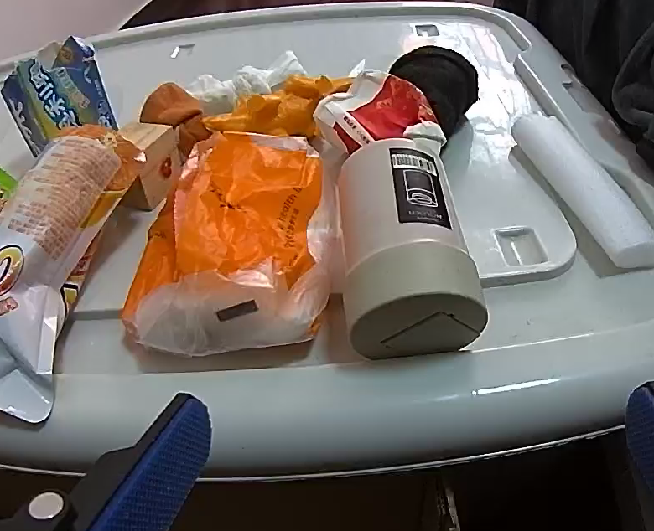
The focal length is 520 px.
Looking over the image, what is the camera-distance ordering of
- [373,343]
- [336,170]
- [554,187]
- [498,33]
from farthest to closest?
[498,33]
[336,170]
[554,187]
[373,343]

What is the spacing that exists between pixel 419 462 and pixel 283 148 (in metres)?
0.161

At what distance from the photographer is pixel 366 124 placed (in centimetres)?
25.8

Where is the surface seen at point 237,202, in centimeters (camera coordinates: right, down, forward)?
(-3.9, -2.7, 21.9)

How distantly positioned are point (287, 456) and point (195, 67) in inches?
13.86

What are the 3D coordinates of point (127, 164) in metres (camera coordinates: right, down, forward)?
(-0.100, -0.048, 0.237)

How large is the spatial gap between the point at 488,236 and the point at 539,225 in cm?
2.8

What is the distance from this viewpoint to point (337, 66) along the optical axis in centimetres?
39.0

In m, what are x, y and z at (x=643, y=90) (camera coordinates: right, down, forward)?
(0.185, -0.106, 0.251)

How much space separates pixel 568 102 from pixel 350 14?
0.254 metres

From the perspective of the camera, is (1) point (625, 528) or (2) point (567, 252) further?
(1) point (625, 528)

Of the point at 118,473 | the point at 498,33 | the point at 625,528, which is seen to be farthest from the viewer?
the point at 498,33

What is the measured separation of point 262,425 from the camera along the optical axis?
0.586 feet

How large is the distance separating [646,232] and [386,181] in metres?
0.127

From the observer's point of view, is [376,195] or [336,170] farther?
[336,170]

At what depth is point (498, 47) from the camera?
407 mm

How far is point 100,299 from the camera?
0.231 m

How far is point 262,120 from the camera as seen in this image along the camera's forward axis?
29.6 cm

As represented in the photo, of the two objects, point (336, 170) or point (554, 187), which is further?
point (336, 170)

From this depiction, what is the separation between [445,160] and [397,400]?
159 millimetres

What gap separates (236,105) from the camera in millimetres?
312

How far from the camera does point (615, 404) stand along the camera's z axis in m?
0.170

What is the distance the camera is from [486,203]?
0.255 meters
